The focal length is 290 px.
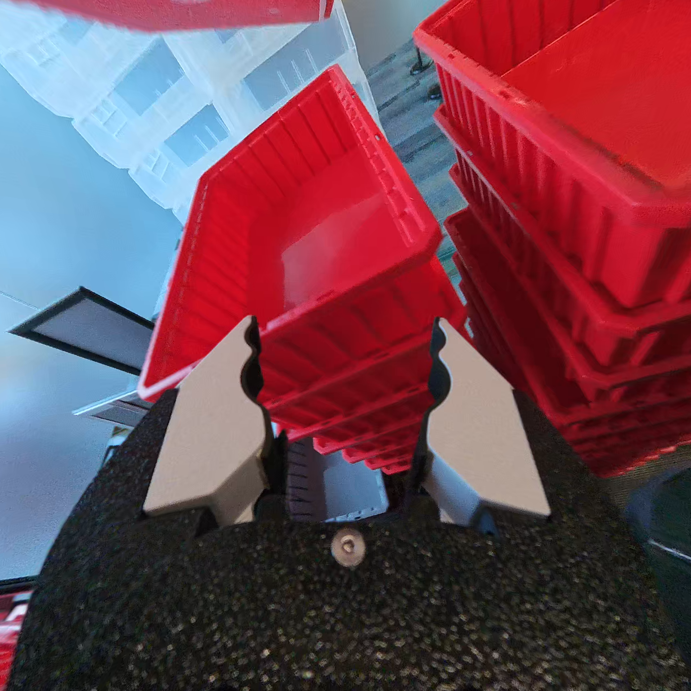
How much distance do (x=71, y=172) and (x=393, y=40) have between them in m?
1.162

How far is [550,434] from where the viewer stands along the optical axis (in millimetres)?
75

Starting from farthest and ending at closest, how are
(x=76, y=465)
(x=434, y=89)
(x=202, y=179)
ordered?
(x=434, y=89) → (x=76, y=465) → (x=202, y=179)

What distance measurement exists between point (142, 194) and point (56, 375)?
72.1 centimetres

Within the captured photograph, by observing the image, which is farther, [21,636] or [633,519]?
[633,519]

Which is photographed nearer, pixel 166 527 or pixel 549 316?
pixel 166 527

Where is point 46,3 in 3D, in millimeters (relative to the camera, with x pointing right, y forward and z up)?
(-150, 146, 172)

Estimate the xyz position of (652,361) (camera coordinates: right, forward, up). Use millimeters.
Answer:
(250, 236, -13)

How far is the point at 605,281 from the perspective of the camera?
0.649 ft

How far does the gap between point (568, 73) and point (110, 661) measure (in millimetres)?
557

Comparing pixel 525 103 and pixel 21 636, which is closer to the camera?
pixel 21 636

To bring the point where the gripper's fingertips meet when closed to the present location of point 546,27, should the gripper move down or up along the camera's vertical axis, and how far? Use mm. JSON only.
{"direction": "up", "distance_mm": 373}

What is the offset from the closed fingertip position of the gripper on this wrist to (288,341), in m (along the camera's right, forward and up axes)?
(-0.044, 0.070, -0.012)

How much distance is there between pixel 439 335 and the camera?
11.7 centimetres

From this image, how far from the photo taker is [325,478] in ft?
2.670

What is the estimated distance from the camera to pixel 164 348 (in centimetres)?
28.3

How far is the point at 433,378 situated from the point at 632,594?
6.6 cm

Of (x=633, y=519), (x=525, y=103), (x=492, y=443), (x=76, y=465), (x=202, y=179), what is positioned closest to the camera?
(x=492, y=443)

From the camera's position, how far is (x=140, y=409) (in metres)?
0.636

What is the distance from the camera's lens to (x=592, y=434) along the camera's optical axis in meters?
0.371

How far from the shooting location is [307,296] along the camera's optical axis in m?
0.388

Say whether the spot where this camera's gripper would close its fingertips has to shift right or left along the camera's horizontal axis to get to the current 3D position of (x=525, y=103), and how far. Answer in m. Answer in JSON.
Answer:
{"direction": "right", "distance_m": 0.117}

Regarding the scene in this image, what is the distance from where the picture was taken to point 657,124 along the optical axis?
0.891 ft

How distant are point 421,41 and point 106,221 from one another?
105.4cm

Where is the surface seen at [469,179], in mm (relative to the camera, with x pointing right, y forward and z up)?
(180, 421, 242)

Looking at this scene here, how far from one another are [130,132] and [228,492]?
1302 millimetres

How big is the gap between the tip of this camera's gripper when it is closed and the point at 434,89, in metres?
3.466
